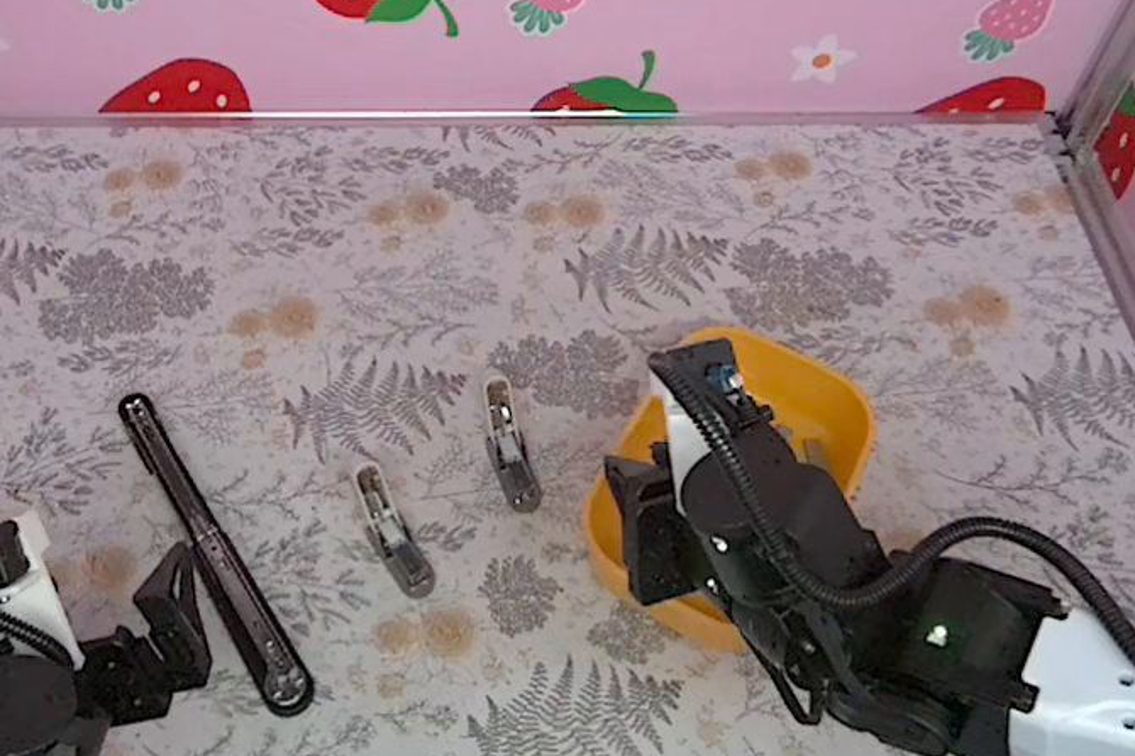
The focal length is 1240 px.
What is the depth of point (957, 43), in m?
1.217
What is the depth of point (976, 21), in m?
1.193
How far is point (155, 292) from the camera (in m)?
1.110
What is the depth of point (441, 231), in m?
1.156
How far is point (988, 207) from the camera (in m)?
1.178
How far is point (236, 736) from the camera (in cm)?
86.5
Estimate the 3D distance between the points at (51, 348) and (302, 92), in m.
0.367
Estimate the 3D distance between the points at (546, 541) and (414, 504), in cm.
10.7
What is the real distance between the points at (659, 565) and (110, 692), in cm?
31.6
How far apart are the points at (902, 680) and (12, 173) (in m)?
0.934
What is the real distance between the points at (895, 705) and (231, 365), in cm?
64.7
